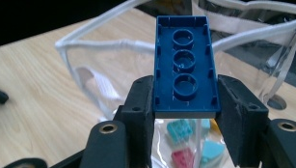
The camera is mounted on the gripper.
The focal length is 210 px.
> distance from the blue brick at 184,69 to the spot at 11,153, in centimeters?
32.9 cm
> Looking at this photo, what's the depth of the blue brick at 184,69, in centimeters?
10.2 cm
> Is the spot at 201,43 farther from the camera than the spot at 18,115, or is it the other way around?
The spot at 18,115
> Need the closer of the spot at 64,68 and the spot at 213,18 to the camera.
The spot at 213,18
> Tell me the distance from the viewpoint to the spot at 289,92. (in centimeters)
43.8 cm
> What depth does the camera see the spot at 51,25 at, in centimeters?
145.1 cm
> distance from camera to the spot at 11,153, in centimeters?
32.7 cm
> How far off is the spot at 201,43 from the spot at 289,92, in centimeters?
42.7 cm
